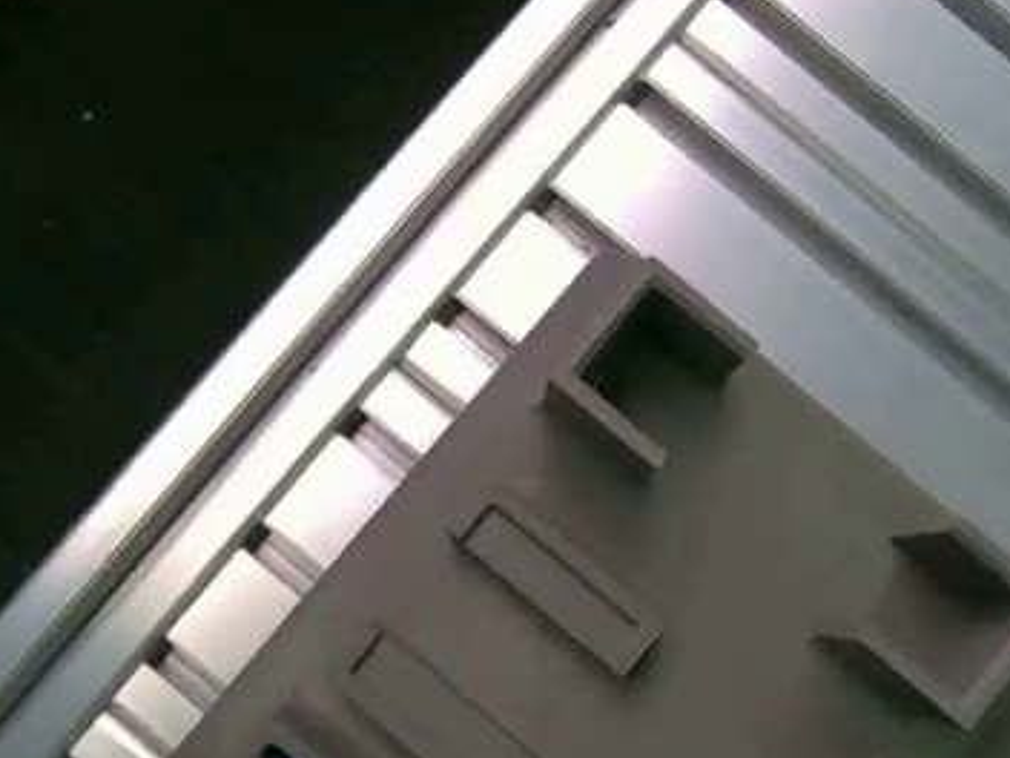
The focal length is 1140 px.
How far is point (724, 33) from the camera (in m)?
0.31
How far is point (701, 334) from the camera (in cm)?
26.9
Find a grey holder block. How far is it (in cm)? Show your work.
Position in the image: (956, 621)
Opposite edges: (901, 682), (994, 551)
Size in pixels = √((994 - 901)² + (682 - 551)²) = 161 px
Physical size ≈ 3.7 cm
Depth = focal length · physical size / size in pixels = 1140 · 3.7 / 161 = 26.2 cm
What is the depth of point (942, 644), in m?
0.29
